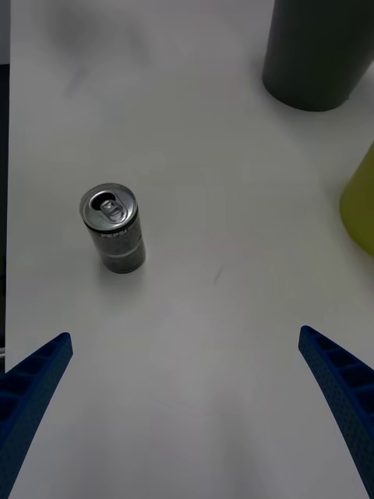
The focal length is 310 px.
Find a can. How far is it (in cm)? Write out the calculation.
Position in the image: (112, 219)
Edges: (92, 239), (139, 217)
Apparent size = √((139 − 92)² + (239 − 217)²) = 52 px
Physical size ≈ 4.9 cm
Depth = focal length × physical size / apparent size = 310 × 4.9 / 52 = 29.2 cm
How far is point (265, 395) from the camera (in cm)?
30.5
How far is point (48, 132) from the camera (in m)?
0.449
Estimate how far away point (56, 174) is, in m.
0.414
